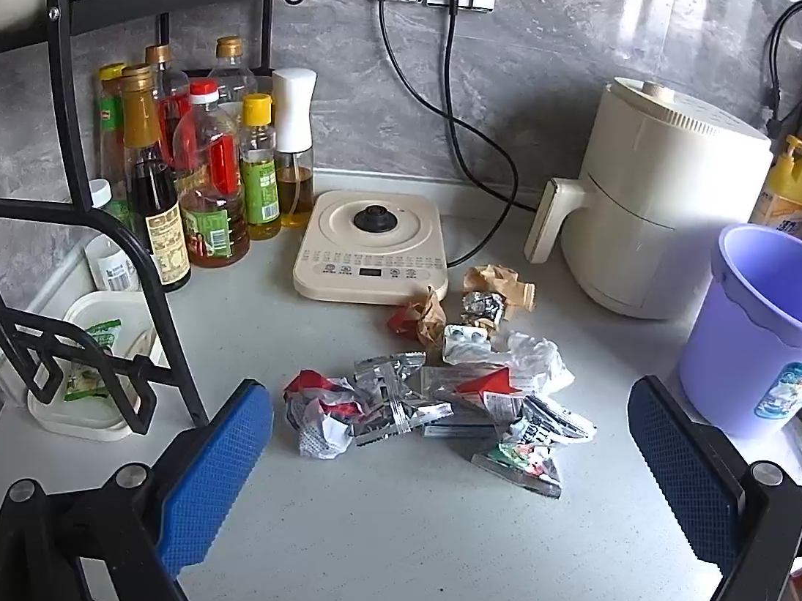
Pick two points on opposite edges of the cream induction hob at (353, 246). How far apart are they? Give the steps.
Physical size: about 16.9 cm
Opposite edges: (301, 244), (444, 252)
Size in the image = sqrt((444 - 301)^2 + (252 - 244)^2) = 143 px
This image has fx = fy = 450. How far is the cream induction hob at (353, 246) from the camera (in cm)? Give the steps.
Distance = focal length * physical size / size in the image = 450 * 16.9 / 143 = 53.2 cm
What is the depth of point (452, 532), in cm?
28.3
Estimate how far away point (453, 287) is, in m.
0.526
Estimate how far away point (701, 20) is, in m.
0.522
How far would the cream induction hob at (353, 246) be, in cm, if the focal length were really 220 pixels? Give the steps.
Distance = focal length * physical size / size in the image = 220 * 16.9 / 143 = 26.0 cm
